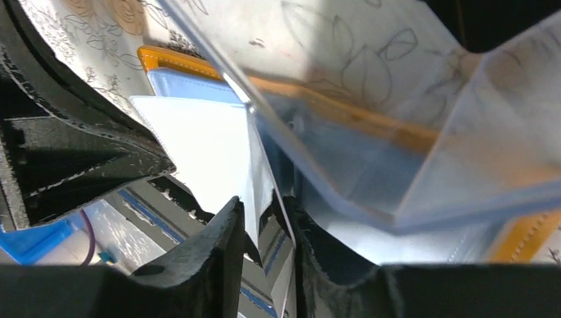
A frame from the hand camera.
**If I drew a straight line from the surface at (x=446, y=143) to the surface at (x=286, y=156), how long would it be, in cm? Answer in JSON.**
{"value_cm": 6.0}

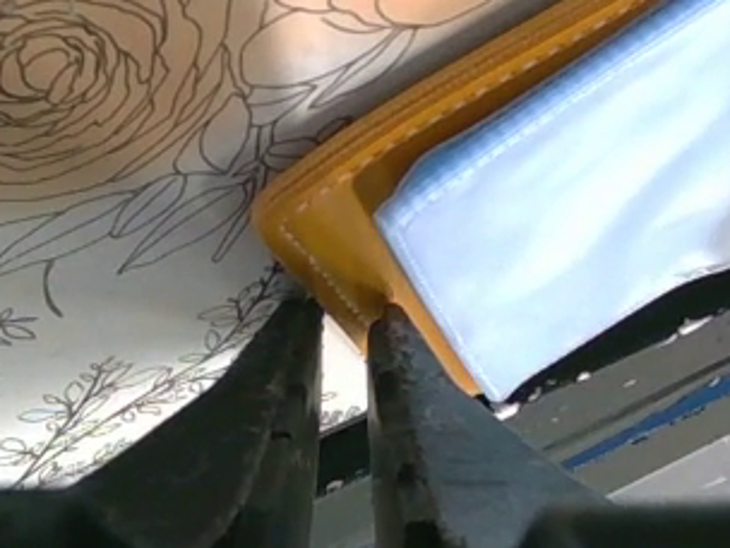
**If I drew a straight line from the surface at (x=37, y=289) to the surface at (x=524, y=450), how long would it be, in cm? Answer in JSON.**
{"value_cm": 5.9}

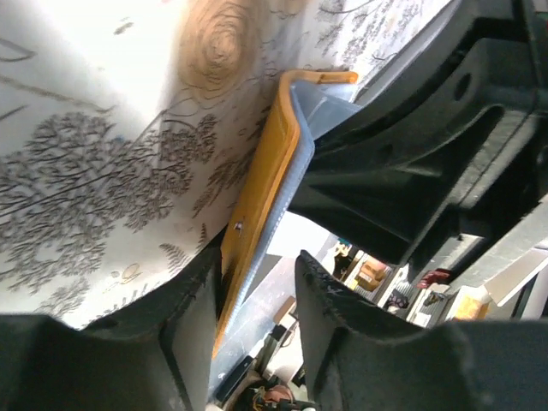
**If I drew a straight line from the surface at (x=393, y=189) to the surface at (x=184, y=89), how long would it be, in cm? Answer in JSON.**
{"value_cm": 8.8}

